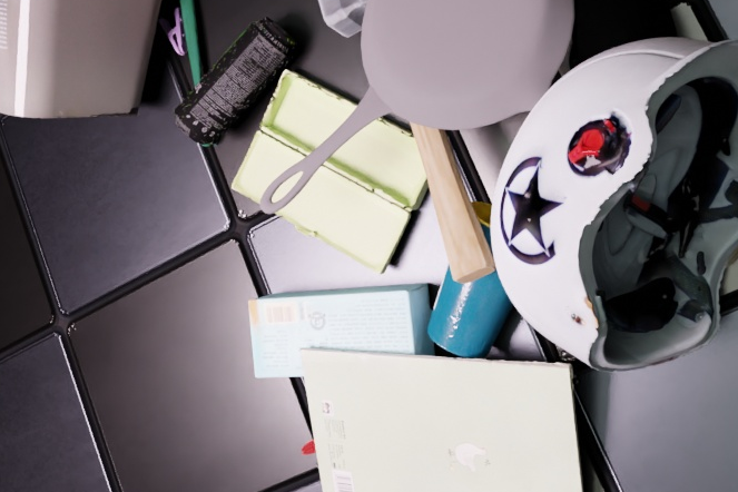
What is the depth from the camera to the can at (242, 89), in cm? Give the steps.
Opposite edges: (284, 30), (189, 136)
Actual span across the view: about 14.1 cm
Apparent span = sqrt((284 - 189)^2 + (136 - 30)^2) = 142 px
Focal length: about 1020 px
Depth = focal length * actual span / apparent span = 1020 * 14.1 / 142 = 101.3 cm
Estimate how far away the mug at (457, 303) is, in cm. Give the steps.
Opposite edges: (489, 207), (434, 344)
Actual span across the view: about 13.0 cm
Apparent span = sqrt((489 - 434)^2 + (344 - 207)^2) = 148 px
Depth = focal length * actual span / apparent span = 1020 * 13.0 / 148 = 89.6 cm
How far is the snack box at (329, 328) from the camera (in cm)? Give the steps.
Opposite edges: (250, 339), (427, 325)
Actual span across the view: about 16.7 cm
Apparent span = sqrt((427 - 250)^2 + (339 - 325)^2) = 178 px
Depth = focal length * actual span / apparent span = 1020 * 16.7 / 178 = 95.7 cm
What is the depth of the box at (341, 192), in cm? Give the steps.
Opposite edges: (259, 124), (418, 207)
Actual span across the view: about 17.3 cm
Apparent span = sqrt((418 - 259)^2 + (207 - 124)^2) = 179 px
Depth = focal length * actual span / apparent span = 1020 * 17.3 / 179 = 98.6 cm
